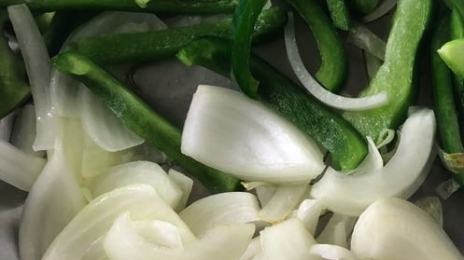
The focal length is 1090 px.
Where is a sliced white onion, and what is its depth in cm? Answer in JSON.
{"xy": [36, 74], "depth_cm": 37.8}
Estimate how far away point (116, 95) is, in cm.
37.2
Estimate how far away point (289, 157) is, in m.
0.370
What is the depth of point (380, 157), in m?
0.370
